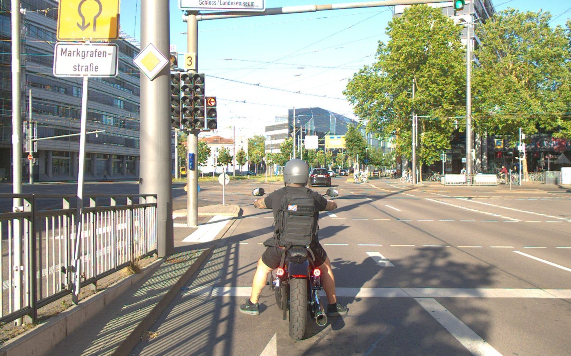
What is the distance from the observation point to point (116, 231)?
20.0 ft

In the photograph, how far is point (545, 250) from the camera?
10567 mm

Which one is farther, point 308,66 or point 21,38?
point 308,66

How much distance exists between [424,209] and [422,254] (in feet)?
37.5

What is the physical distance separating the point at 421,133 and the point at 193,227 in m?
56.1

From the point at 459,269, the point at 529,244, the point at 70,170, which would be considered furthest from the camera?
the point at 70,170

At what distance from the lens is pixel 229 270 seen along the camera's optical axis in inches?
321

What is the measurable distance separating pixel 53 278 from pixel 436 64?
201ft

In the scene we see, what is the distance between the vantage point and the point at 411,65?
61.4 metres

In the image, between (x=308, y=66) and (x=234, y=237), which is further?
(x=308, y=66)

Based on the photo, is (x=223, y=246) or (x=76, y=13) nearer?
(x=76, y=13)

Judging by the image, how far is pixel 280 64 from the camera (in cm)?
2228

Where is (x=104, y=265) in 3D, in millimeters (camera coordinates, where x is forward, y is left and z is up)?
(5696, 1902, -873)

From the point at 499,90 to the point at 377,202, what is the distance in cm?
4080

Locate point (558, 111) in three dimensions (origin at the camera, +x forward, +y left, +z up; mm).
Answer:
(59154, -30281, 7004)

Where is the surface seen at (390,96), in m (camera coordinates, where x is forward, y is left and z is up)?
(61.73, -12.15, 8.97)

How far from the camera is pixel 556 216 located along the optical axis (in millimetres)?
18509

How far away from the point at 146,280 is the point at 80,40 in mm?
2937

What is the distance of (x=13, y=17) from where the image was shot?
12.9 ft

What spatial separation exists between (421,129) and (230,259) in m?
60.0

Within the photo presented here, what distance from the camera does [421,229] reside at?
1410cm

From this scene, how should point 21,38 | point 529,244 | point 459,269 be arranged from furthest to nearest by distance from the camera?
point 529,244 → point 459,269 → point 21,38

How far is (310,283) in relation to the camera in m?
4.67
